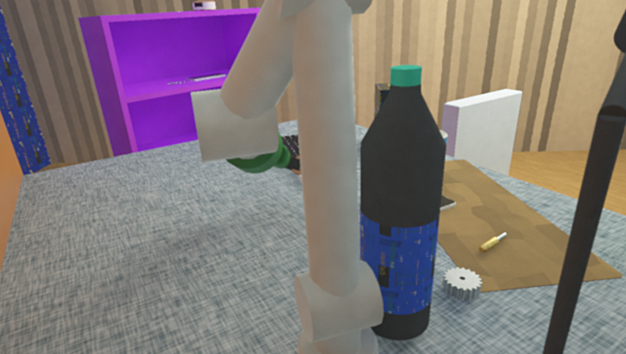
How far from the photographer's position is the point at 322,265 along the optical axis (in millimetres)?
366

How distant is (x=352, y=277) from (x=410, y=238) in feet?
0.266

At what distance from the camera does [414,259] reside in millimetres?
424

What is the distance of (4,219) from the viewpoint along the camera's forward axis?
2.400 ft

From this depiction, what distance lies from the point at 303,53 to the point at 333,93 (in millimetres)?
38

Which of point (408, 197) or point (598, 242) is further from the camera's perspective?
point (598, 242)

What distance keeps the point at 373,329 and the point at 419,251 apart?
127 mm

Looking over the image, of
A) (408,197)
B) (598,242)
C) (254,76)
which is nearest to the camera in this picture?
(254,76)

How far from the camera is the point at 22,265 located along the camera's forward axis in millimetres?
636

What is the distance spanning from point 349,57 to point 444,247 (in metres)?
0.428

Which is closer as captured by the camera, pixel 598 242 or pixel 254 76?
pixel 254 76

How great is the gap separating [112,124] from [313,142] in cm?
129.0

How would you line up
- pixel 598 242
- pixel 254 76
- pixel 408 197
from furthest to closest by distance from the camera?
pixel 598 242, pixel 408 197, pixel 254 76

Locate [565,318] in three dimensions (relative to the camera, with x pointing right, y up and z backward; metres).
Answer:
(0.167, -0.094, -0.264)

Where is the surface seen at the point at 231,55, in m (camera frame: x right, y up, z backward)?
(-0.353, 0.530, -1.684)

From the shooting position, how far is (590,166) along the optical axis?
0.207 m

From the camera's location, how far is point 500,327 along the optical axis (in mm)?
482

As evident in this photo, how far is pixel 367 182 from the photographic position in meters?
0.412

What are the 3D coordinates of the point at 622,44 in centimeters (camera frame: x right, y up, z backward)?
(34.3, 14.7, -44.3)

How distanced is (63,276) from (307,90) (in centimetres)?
53.8

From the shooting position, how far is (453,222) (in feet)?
2.324

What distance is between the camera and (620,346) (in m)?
0.452
